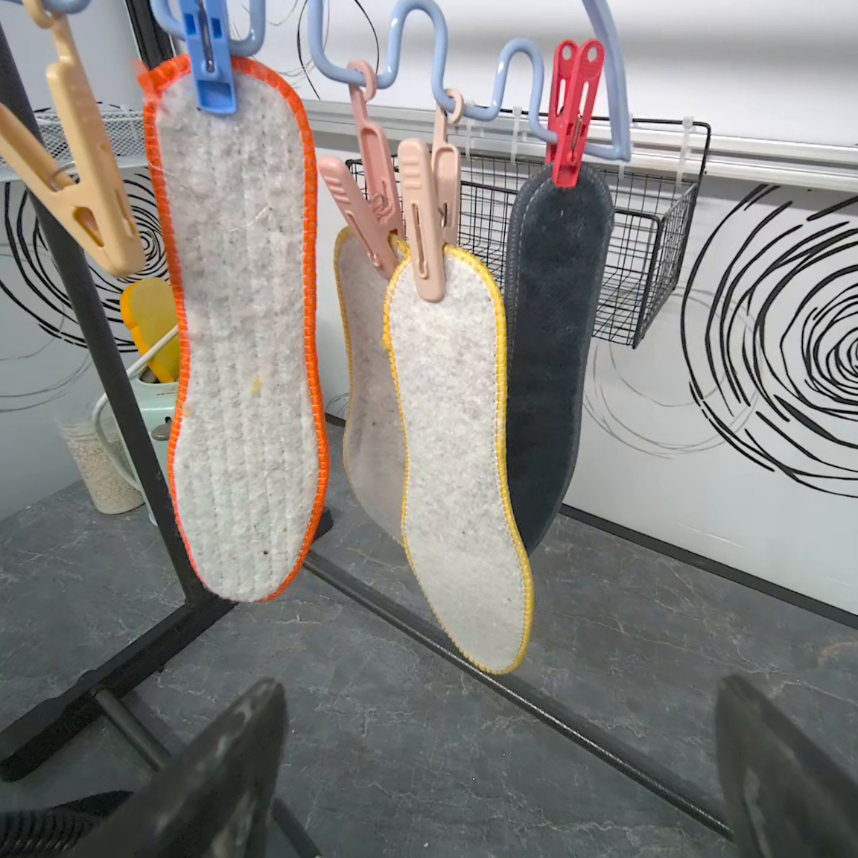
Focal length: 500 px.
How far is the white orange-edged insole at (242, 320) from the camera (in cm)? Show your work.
Actual span ≈ 17.4 cm
Endpoints: (227, 115), (263, 600)
Span in the image = √((263 - 227)² + (600 - 115)²) = 486 px
Depth = focal length · actual span / span in the image = 500 · 17.4 / 486 = 17.9 cm
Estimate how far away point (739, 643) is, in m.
0.483
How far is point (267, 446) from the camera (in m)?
0.198
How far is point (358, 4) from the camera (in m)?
0.537
